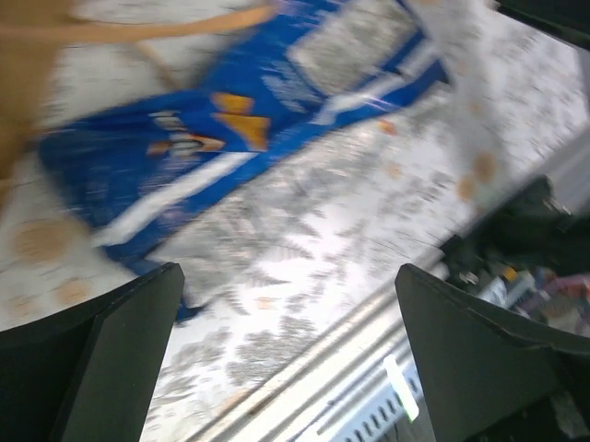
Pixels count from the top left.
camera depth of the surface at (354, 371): 0.339 m
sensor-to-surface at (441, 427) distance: 0.107 m
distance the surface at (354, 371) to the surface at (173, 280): 0.251 m
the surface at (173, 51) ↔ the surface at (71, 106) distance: 0.078 m
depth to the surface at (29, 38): 0.212 m
